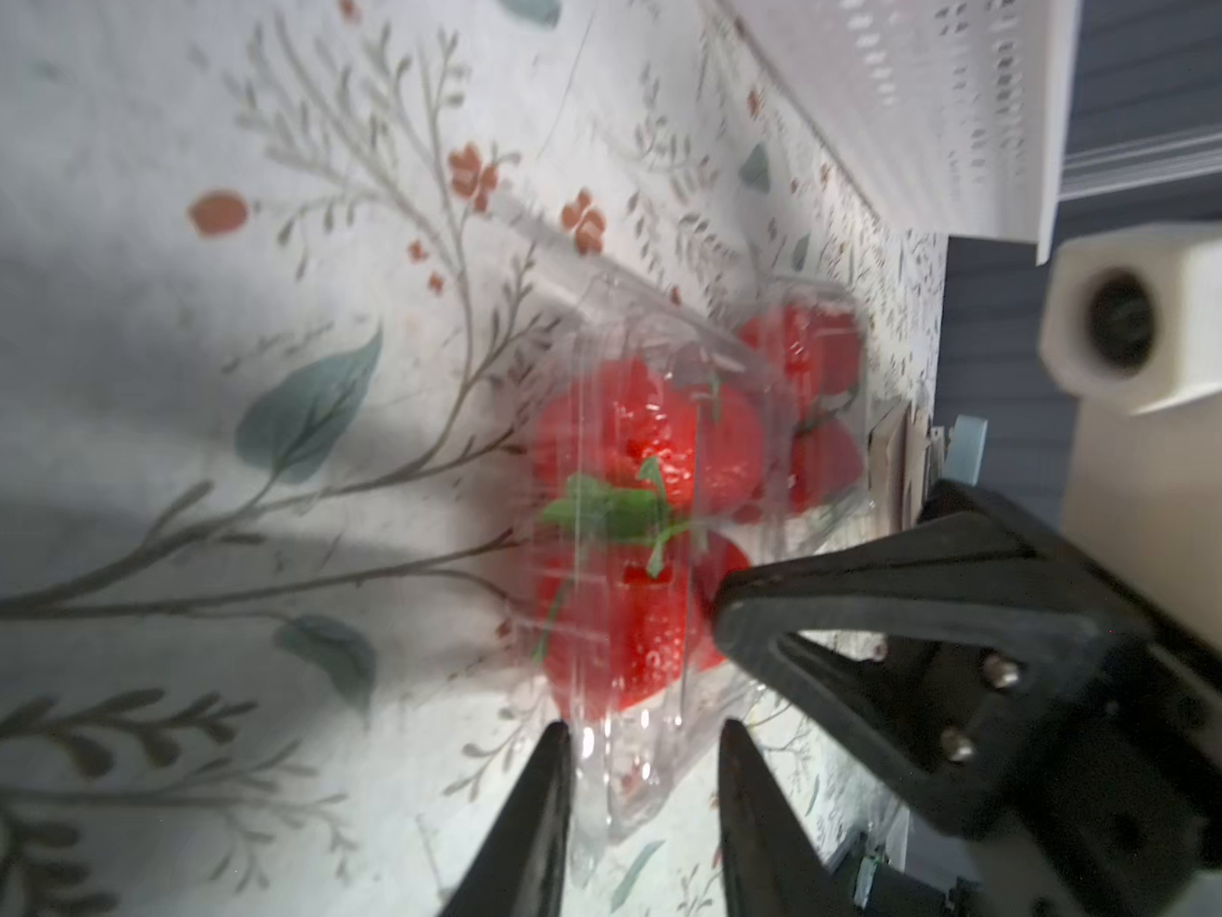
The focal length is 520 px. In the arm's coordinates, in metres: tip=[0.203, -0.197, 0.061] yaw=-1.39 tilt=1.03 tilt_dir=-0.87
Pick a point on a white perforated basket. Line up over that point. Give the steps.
White perforated basket: at (931, 73)
Going straight down, the gripper lands at: (585, 723)
Error right in the picture ≈ 0.153 m
Error up in the picture ≈ 0.181 m
Picture right, in the arm's axes = (cos(yaw), sin(yaw)) = (cos(-1.39), sin(-1.39)) = (0.180, -0.984)
Picture up, in the arm's axes = (-sin(yaw), cos(yaw)) = (0.984, 0.180)
Move = error right · picture right + error up · picture up = 0.153 · (0.180, -0.984) + 0.181 · (0.984, 0.180) = (0.206, -0.118) m
Target = tip + move = (0.203, -0.197) + (0.206, -0.118) = (0.409, -0.315) m
Length of the move = √(0.206² + (-0.118)²) = 0.237 m
Lined up before moving (within 0.02 m)? 0.237 ≥ 0.02, so no
